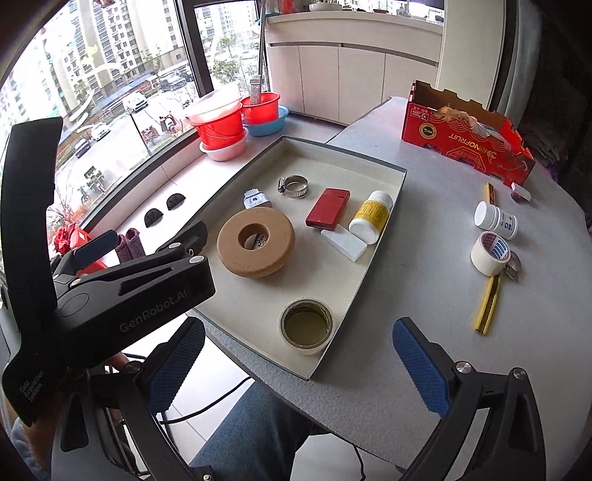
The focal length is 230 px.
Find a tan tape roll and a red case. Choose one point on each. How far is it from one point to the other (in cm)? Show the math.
Tan tape roll: pixel (245, 262), depth ≈ 21.8 cm
Red case: pixel (325, 214), depth ≈ 25.3 cm
Offset across the image ≈ 9.7 cm
Depth offset = 25.3 − 21.8 = 3.5 cm
Distance = √(offset across the image² + depth offset²) = √(9.7² + 3.5²) = 10.3 cm
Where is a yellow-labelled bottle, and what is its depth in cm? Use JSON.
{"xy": [369, 222], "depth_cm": 22.5}
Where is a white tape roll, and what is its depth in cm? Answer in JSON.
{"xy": [490, 254], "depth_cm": 19.6}
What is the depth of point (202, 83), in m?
1.06
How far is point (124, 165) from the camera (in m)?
1.04
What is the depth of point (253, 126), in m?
1.33
